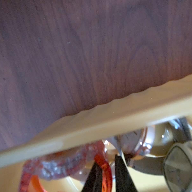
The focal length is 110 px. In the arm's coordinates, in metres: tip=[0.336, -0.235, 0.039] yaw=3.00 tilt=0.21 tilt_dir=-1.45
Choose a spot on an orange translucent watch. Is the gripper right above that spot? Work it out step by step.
Orange translucent watch: pixel (104, 169)
Going straight down, the gripper lands at: (110, 158)
Error right in the image: about -0.003 m
Error up in the image: about 0.003 m
Image right, in the arm's axes = (cos(yaw), sin(yaw)) = (cos(3.00), sin(3.00)) = (-0.990, 0.141)
Image up, in the arm's axes = (-sin(yaw), cos(yaw)) = (-0.141, -0.990)
Move = error right * image right + error up * image up = -0.003 * (-0.990, 0.141) + 0.003 * (-0.141, -0.990) = (0.003, -0.003) m
Target = tip + move = (0.336, -0.235) + (0.003, -0.003) = (0.339, -0.238) m
Distance to move = sqrt(0.003^2 + (-0.003)^2) = 0.004 m
Lined up (within 0.02 m)? 0.004 < 0.02, so yes
